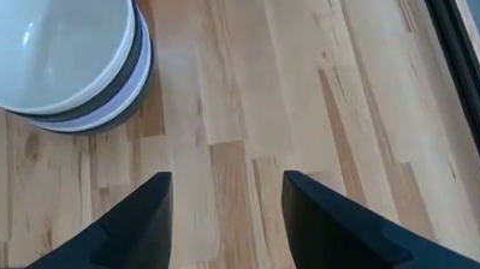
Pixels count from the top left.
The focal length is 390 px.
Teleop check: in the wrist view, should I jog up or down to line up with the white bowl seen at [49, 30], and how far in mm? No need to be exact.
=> That's 2 millimeters up, gripper frame.
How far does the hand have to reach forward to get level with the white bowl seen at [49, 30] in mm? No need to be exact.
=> Roughly 308 millimeters ahead of the tips.
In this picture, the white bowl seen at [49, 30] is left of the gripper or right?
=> Left, as far as I can tell.
